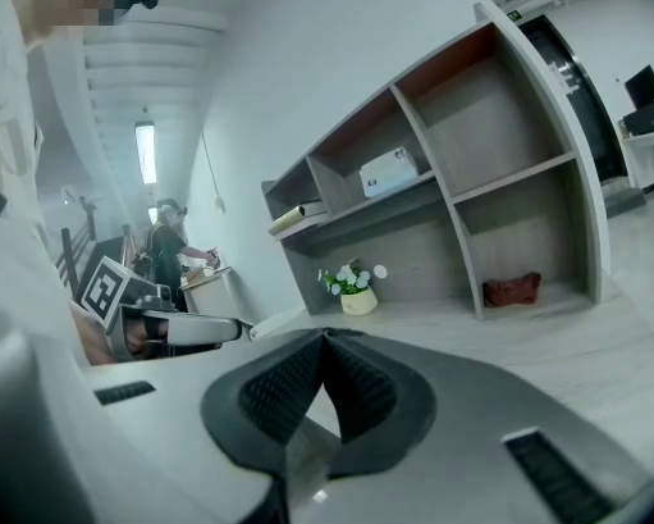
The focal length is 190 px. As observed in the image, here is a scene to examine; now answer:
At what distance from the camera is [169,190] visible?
2364mm

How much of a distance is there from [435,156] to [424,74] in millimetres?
187

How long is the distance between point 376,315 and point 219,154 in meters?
1.582

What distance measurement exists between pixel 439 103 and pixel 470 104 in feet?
0.246

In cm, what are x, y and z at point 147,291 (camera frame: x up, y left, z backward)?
(-4.5, 22.5, -19.3)

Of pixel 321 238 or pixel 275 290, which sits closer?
pixel 321 238

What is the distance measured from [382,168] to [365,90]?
0.922 ft

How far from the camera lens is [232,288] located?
6.833ft

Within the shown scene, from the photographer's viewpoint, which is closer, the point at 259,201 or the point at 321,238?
the point at 321,238

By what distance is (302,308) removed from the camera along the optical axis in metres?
1.022

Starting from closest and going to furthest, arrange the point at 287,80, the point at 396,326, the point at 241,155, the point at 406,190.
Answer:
the point at 406,190 < the point at 396,326 < the point at 287,80 < the point at 241,155

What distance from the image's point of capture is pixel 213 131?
1.238 meters

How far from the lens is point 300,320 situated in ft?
2.644

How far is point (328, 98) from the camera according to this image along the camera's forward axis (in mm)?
523

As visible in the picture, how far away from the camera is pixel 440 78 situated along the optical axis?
286mm

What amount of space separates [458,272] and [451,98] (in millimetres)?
448

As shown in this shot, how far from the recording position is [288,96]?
62.9cm

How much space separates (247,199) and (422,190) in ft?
3.523

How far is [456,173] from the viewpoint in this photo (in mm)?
386

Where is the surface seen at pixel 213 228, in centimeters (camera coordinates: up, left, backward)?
(33.4, 124.1, -189.1)

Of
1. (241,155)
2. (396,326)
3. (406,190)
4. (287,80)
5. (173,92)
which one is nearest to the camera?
(406,190)

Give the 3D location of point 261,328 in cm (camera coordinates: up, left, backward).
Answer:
(-33.9, 32.3, -93.3)

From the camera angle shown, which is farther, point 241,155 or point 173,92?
point 173,92
